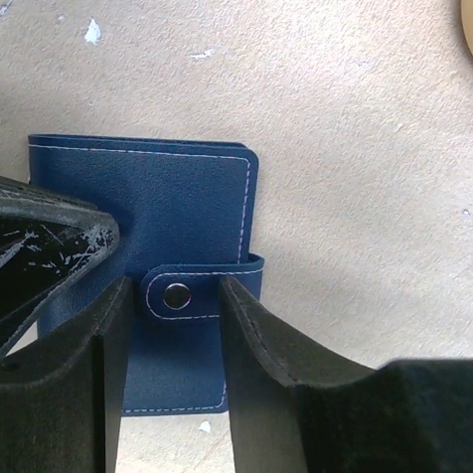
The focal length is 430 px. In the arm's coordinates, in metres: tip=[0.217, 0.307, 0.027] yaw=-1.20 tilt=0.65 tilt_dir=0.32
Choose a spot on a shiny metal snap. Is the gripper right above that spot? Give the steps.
Shiny metal snap: at (176, 294)
Going straight down, the gripper lands at: (175, 283)
Error right in the picture ~ 0.000 m
Error up in the picture ~ -0.004 m
Picture right, in the arm's axes = (cos(yaw), sin(yaw)) = (cos(-1.20), sin(-1.20)) = (0.362, -0.932)
Picture up, in the arm's axes = (-sin(yaw), cos(yaw)) = (0.932, 0.362)
Move = error right * picture right + error up * picture up = 0.000 * (0.362, -0.932) + (-0.004) * (0.932, 0.362) = (-0.004, -0.001) m
New position = tip + move = (0.217, 0.307) + (-0.004, -0.001) = (0.213, 0.306) m
Distance to move = sqrt((-0.004)**2 + (-0.001)**2) = 0.004 m
Lined up (within 0.02 m)? 0.004 < 0.02, so yes
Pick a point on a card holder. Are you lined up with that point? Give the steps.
Card holder: at (173, 187)
Going straight down, the gripper lands at: (175, 283)
Error right in the picture ~ 0.000 m
Error up in the picture ~ 0.033 m
Picture right, in the arm's axes = (cos(yaw), sin(yaw)) = (cos(-1.20), sin(-1.20)) = (0.362, -0.932)
Picture up, in the arm's axes = (-sin(yaw), cos(yaw)) = (0.932, 0.362)
Move = error right * picture right + error up * picture up = 0.000 * (0.362, -0.932) + 0.033 * (0.932, 0.362) = (0.031, 0.012) m
New position = tip + move = (0.217, 0.307) + (0.031, 0.012) = (0.248, 0.319) m
Distance to move = sqrt(0.031**2 + 0.012**2) = 0.033 m
Lined up (within 0.02 m)? 0.033 >= 0.02, so no
